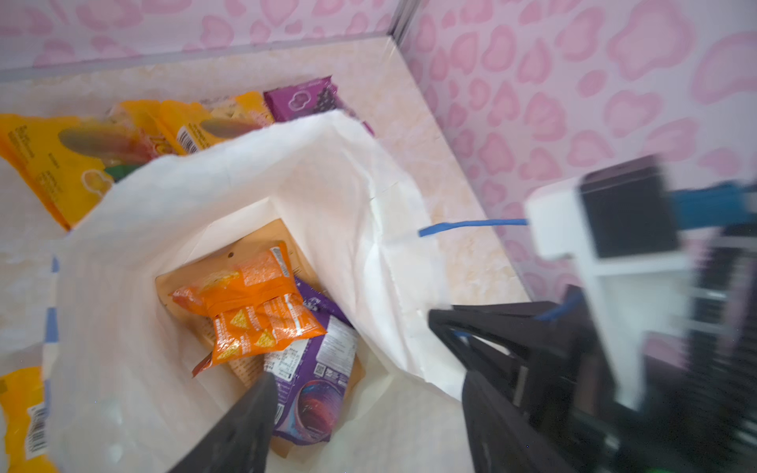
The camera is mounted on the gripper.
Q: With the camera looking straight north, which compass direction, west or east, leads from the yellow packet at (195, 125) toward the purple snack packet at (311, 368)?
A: east
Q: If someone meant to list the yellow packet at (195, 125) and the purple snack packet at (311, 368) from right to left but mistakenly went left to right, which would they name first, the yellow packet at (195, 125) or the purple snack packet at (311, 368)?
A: the yellow packet
